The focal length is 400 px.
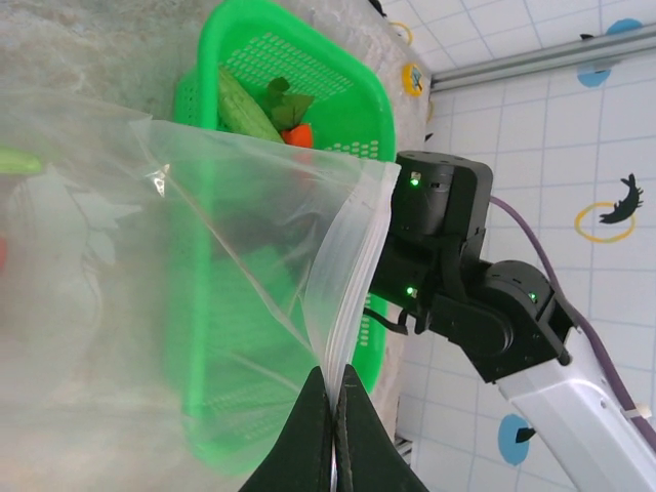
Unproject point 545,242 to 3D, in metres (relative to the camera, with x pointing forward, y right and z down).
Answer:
(0.694, 0.381, -0.010)

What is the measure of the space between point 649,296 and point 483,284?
50.6 cm

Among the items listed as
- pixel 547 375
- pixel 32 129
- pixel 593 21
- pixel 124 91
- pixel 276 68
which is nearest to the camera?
pixel 547 375

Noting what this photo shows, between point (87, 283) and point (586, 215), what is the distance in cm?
71.6

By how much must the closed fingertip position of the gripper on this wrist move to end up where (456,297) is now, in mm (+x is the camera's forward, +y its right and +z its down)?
(179, 87, 1)

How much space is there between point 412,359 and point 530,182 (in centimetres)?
40.2

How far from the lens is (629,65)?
649mm

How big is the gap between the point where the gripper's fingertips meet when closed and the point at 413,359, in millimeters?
756

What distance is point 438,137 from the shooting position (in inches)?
32.89

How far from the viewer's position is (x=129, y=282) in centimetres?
33.8

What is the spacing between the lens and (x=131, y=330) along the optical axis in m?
0.343

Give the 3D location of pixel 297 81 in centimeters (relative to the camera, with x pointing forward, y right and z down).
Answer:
(41.5, -3.0, -17.2)

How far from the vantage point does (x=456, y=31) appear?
2.253 feet

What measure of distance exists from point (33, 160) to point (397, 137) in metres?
0.534

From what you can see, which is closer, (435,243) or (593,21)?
(435,243)

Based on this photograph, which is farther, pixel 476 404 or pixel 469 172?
pixel 476 404

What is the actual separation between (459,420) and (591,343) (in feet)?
1.737

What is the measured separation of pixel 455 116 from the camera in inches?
32.31

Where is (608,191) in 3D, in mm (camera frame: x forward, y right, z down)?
(647, 459, -92)

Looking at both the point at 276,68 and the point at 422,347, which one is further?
the point at 422,347

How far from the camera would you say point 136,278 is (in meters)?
0.341

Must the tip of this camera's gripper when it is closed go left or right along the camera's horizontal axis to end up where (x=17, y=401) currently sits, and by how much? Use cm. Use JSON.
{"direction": "left", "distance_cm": 21.8}

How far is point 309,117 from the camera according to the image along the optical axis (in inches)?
19.29

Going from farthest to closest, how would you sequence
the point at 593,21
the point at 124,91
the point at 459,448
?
the point at 459,448 → the point at 593,21 → the point at 124,91

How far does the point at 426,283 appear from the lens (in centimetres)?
29.1

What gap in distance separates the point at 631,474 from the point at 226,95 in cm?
40.8

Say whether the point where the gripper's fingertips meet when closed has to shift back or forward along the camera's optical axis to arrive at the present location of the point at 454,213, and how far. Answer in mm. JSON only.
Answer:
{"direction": "forward", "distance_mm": 184}
